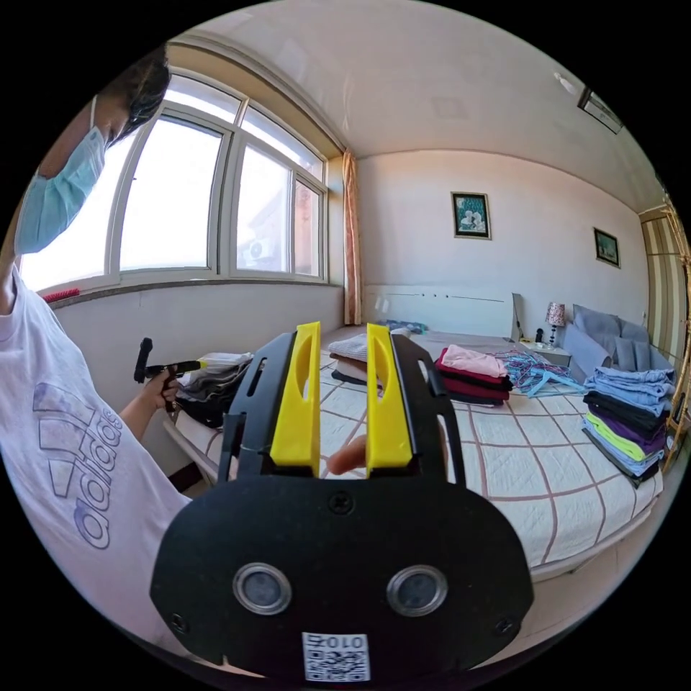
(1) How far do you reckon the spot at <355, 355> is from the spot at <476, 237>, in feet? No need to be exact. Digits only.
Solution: 8
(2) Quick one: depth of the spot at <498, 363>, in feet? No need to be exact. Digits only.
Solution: 2
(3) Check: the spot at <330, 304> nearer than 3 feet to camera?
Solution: Nope
